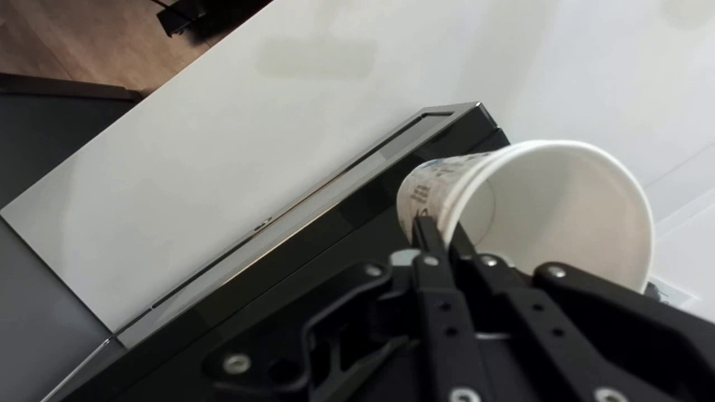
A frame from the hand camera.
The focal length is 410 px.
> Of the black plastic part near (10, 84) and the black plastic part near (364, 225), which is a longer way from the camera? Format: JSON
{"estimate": "black plastic part near (10, 84)"}
